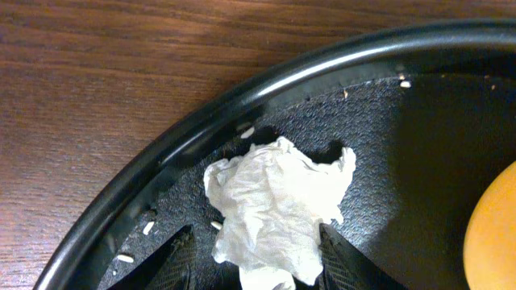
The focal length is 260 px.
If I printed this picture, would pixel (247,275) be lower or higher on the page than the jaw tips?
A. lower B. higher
A. lower

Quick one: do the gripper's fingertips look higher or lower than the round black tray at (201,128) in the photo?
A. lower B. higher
A. lower

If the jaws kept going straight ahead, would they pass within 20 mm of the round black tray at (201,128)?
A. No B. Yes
A. No

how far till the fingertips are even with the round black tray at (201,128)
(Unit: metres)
0.011 m

